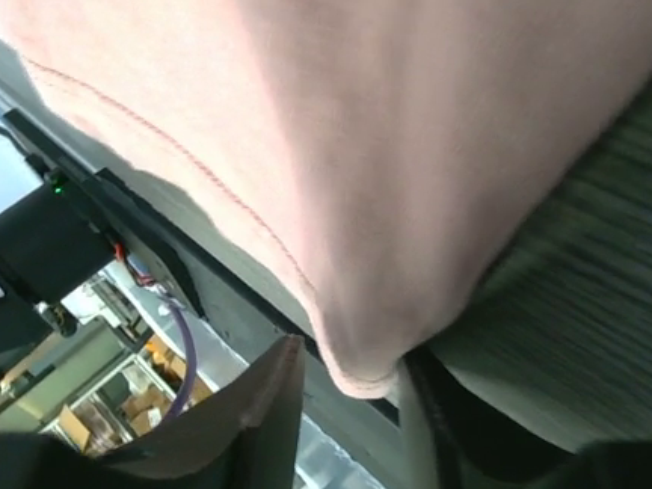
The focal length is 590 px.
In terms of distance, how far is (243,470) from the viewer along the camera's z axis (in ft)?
0.225

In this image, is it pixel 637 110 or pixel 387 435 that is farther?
pixel 387 435

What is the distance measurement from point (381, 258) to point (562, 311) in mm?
33

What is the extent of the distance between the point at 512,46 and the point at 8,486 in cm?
6.0

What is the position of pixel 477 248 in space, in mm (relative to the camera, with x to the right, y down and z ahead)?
(24, 1, 92)

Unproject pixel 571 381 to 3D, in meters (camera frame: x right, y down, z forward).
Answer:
(0.044, 0.025, 0.102)

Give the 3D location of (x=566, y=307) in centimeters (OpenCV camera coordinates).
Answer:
(3.8, 1.0, 9.0)

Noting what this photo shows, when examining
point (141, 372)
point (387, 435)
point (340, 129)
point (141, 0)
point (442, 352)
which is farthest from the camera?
point (141, 372)

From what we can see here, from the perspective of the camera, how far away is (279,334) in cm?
25.5

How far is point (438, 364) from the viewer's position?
0.114 m

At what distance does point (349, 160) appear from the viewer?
9.5 cm

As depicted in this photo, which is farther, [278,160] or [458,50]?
[278,160]

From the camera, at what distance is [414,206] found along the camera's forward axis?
0.303 ft

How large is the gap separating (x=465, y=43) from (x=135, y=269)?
1.241ft

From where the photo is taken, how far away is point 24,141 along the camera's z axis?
0.407m

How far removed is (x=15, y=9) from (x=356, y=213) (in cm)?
12.0

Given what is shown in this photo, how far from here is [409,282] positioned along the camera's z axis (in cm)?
10.7

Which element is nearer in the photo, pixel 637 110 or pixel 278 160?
pixel 637 110

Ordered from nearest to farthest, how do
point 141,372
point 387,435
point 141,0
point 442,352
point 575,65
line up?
point 575,65 → point 141,0 → point 442,352 → point 387,435 → point 141,372

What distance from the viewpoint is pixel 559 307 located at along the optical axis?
0.300 feet

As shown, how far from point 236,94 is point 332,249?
3.3 centimetres

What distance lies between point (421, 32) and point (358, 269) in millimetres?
51

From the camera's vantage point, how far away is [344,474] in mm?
358
